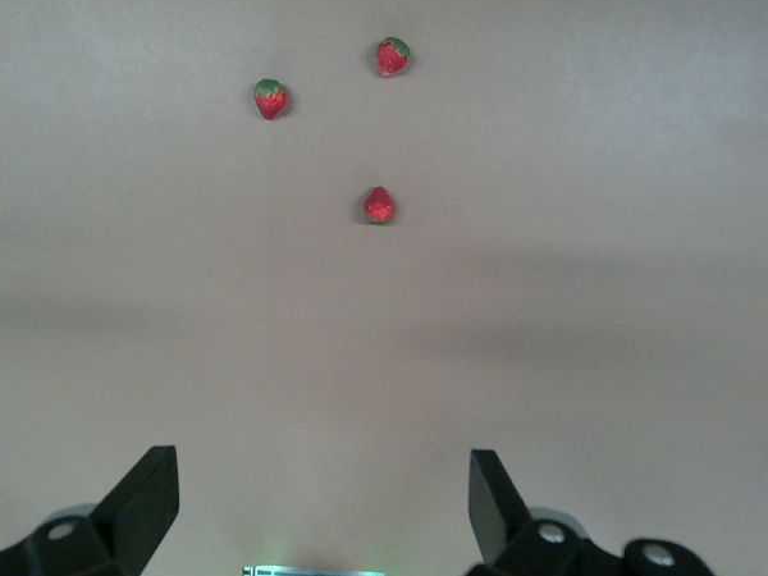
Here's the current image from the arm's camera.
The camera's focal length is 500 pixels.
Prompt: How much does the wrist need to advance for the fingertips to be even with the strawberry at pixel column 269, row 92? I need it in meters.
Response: 0.35 meters.

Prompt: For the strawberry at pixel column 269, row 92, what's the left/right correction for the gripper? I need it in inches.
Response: 3 inches to the left.

